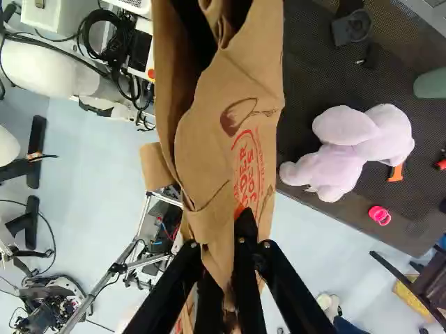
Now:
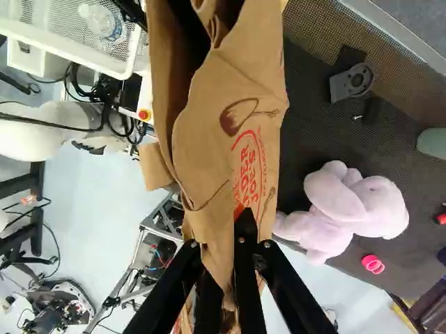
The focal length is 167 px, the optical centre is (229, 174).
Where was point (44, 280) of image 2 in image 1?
[38, 276]
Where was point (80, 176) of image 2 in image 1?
[79, 161]
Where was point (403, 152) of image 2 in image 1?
[401, 97]
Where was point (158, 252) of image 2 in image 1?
[164, 225]
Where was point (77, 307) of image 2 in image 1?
[73, 304]
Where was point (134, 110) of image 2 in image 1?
[143, 69]
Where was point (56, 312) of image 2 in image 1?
[51, 309]
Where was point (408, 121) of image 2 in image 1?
[404, 66]
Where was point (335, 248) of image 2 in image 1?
[346, 180]
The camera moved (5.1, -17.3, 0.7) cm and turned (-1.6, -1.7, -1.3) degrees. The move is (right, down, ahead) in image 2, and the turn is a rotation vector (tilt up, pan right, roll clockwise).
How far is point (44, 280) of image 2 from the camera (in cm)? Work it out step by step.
Match in image 1: (38, 276)
Lens distortion: too large to triangulate
Depth by eye ≈ 166.7 cm
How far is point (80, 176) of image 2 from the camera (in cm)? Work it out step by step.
Match in image 1: (79, 161)
Lens distortion: small
Without the rotation = (79, 161) rotated by (1.6, 1.7, 1.3) degrees = (88, 153)
Disparity in y = 153 - 176 = -23 px
Pixels from centre = 153 - 174 = -21 px
Depth = (focal length * move down - pixels from centre * move ahead) / disparity = (167 * (-17.3) - (-21) * 0.7) / (-23) = (-2889.1 - (-14.7)) / (-23) = -2874.4 / (-23) = 125.0 cm
